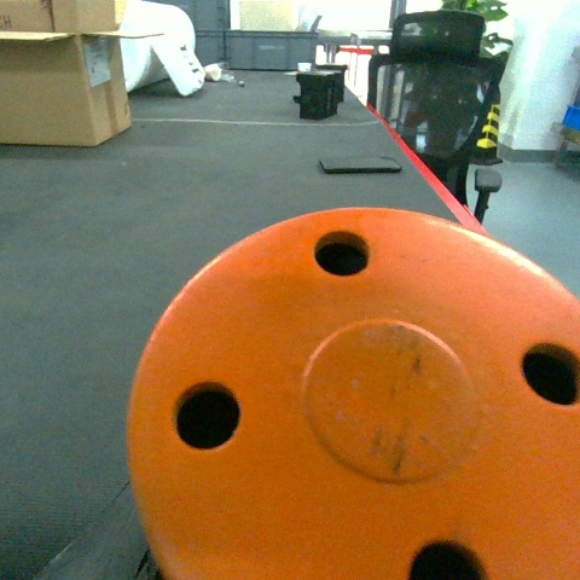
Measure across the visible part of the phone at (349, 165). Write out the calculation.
True span ≈ 17.8 cm
Endpoints: (320, 165), (400, 165)
Span in pixels = 400 − 320 = 80 px
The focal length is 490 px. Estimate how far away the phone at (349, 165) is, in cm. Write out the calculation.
Depth = focal length × true span / span in pixels = 490 × 17.8 / 80 = 109.0 cm
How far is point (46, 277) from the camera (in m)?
0.612
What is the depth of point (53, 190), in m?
0.912
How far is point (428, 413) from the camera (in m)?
0.065
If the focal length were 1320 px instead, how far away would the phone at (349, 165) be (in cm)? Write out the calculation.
Depth = focal length × true span / span in pixels = 1320 × 17.8 / 80 = 293.7 cm
